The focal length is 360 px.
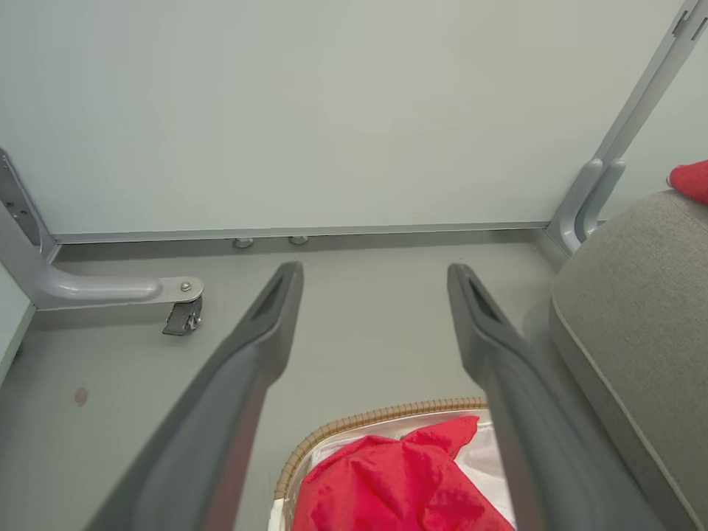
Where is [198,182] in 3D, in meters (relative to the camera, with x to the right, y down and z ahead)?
(-0.235, -0.127, 0.544)

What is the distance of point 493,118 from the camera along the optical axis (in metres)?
0.564

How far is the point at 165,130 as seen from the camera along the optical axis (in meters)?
0.480

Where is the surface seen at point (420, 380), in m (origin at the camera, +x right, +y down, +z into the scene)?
(0.103, 0.177, 0.551)

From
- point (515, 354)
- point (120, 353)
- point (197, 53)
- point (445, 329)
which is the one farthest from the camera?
point (445, 329)

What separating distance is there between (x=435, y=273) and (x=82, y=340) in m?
0.606

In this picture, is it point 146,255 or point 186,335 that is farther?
point 146,255

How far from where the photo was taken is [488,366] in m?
0.078

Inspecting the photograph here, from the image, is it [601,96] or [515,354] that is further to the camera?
[601,96]

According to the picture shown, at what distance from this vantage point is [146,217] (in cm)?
57.1

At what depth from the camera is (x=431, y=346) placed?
597mm

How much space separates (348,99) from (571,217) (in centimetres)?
55.5

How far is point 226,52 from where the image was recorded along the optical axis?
426 millimetres

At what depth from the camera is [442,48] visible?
47.2 cm

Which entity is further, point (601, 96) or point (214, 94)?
point (601, 96)

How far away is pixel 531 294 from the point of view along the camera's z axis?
0.711m

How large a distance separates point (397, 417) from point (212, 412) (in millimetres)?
338

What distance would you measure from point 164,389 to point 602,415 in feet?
1.989

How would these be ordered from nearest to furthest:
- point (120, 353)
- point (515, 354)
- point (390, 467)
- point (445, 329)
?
point (515, 354), point (390, 467), point (120, 353), point (445, 329)

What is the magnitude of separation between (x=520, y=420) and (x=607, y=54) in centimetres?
68.8

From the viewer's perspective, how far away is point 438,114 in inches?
21.35

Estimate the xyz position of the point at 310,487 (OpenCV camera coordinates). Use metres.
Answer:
(-0.035, 0.182, 0.297)

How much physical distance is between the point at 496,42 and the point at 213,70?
1.262 ft
